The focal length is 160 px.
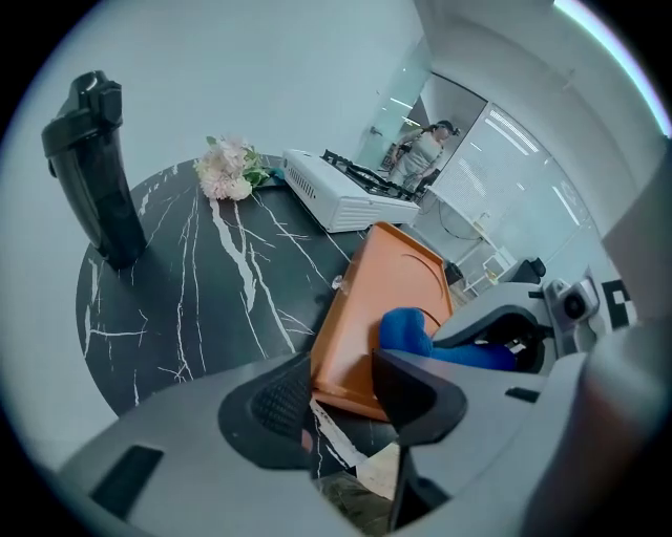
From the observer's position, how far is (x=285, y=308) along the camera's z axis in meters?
0.178

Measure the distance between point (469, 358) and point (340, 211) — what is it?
0.261 meters

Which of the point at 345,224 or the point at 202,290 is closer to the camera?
the point at 202,290

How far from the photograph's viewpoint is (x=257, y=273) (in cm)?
19.2

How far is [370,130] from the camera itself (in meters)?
1.457

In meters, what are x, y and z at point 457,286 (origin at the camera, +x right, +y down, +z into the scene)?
(1.681, 0.215, 1.931)

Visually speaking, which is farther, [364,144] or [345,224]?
[364,144]

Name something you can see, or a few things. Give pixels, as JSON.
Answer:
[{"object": "distant person", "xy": [425, 155]}]

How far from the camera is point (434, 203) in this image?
193.0 cm

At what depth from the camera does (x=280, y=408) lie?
58mm

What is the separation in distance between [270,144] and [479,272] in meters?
2.899

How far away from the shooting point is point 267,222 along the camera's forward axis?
10.10 inches

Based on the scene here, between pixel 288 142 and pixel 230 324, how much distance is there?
1309mm

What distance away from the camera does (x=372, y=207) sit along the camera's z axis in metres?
0.303

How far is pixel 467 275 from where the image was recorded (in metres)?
2.026

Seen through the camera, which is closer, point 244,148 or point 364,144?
point 244,148

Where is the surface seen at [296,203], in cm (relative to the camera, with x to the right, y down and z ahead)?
(-9.2, -15.0, 32.8)

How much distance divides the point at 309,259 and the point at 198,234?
0.571 ft
